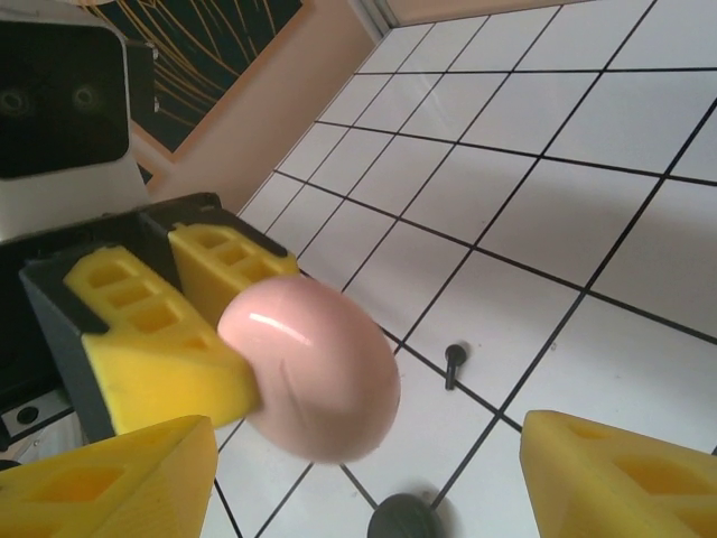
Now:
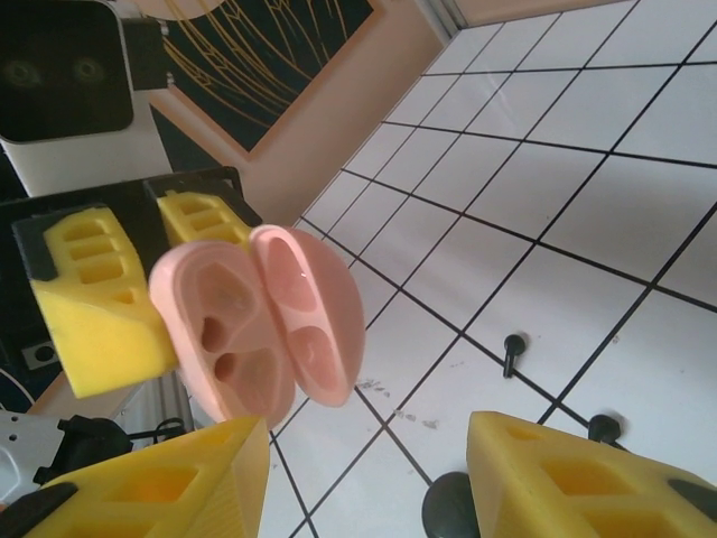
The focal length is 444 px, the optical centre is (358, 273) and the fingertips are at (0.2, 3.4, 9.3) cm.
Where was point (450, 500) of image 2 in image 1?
[395, 523]
